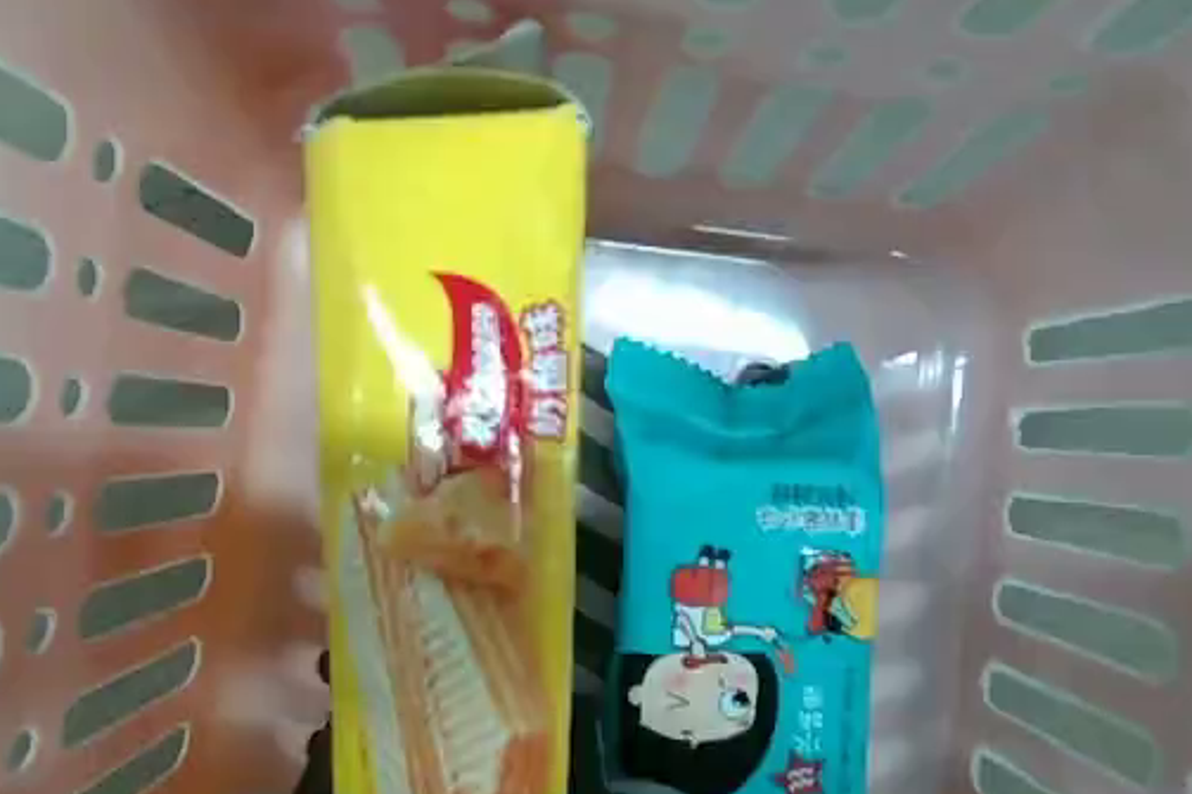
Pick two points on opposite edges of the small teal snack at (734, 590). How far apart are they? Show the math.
Physical size ≈ 4.6 cm
Edge pixels: (622, 590), (878, 592)
Size in pixels = sqrt((878 - 622)^2 + (592 - 590)^2) = 256 px
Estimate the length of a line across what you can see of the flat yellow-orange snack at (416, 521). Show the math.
Physical size ≈ 2.7 cm
Edge pixels: (321, 521), (574, 521)
Size in pixels = 574 - 321 = 253 px
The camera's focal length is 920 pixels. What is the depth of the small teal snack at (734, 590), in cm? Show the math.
Distance from the camera = focal length * physical size / size in pixels = 920 * 4.6 / 256 = 16.5 cm
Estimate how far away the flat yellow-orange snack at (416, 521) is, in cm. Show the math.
Distance from the camera = focal length * physical size / size in pixels = 920 * 2.7 / 253 = 9.8 cm
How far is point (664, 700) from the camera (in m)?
0.16
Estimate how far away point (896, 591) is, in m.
0.20
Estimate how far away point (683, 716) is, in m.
0.16
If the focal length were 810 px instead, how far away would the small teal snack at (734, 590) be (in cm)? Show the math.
Distance from the camera = focal length * physical size / size in pixels = 810 * 4.6 / 256 = 14.6 cm
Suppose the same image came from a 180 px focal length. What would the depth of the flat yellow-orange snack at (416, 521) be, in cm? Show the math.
Distance from the camera = focal length * physical size / size in pixels = 180 * 2.7 / 253 = 1.9 cm
